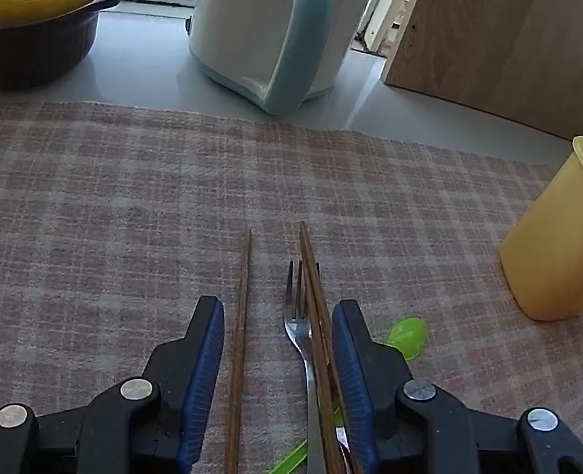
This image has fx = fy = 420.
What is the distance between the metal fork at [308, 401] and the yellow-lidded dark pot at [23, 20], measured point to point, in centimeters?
35 cm
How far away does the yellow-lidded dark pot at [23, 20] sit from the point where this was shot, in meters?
0.25 m
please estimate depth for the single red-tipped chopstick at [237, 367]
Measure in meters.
0.23 m
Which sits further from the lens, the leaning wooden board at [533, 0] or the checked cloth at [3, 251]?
the leaning wooden board
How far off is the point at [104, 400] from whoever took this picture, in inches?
3 in
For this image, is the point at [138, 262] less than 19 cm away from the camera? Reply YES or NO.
NO
